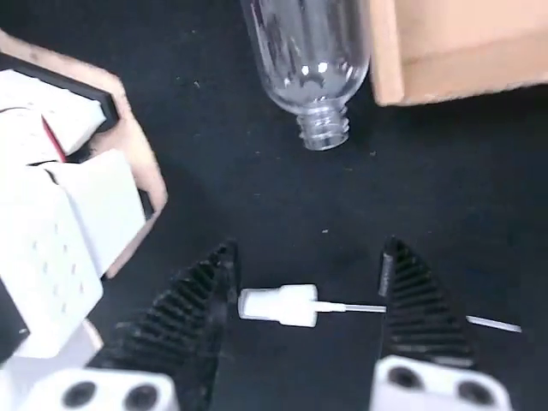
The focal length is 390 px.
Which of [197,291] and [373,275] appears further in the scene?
[373,275]

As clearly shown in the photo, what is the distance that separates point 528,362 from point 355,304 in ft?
0.37

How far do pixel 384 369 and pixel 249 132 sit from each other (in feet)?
0.44

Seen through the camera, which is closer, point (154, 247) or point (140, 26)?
point (140, 26)

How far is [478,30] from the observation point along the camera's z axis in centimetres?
15.7

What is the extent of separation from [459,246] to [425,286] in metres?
0.12

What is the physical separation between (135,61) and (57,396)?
0.15 metres

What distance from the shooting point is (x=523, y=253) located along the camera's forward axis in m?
0.20

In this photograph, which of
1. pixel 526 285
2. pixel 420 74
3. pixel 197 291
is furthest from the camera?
pixel 526 285

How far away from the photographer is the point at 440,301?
0.10m

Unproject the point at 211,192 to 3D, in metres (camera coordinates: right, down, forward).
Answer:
(-0.030, -0.005, 0.206)

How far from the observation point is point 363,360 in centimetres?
25.0

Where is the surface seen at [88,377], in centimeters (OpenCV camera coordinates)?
(-3.5, 3.4, 7.6)

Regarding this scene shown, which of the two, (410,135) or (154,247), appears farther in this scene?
(154,247)

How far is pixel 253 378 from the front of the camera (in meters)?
0.27

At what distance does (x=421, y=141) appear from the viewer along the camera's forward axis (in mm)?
181

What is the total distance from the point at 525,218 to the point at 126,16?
211mm

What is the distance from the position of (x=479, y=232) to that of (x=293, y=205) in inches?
3.78

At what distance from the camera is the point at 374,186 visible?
7.65 inches

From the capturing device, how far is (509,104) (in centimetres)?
16.9

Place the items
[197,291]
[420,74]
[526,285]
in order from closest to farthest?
[197,291]
[420,74]
[526,285]

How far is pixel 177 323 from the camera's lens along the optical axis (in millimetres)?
96

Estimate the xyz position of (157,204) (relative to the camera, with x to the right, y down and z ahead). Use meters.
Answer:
(-0.061, 0.002, 0.214)
